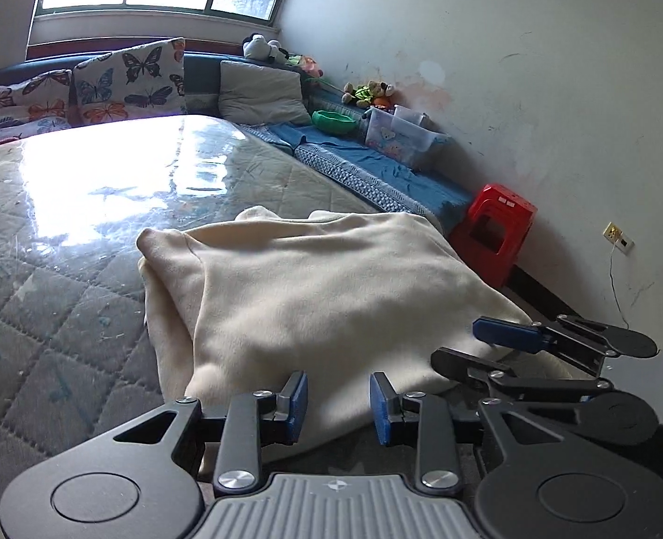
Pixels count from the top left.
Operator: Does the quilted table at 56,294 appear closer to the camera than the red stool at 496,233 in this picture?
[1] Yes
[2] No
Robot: 1
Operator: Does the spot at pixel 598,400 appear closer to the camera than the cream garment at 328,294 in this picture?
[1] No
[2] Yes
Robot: 2
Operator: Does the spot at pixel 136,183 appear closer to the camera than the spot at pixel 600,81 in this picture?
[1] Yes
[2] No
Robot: 1
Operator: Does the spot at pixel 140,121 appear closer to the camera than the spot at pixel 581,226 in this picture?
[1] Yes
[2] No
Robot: 1
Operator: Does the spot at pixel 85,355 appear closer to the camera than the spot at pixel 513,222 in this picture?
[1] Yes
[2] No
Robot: 1
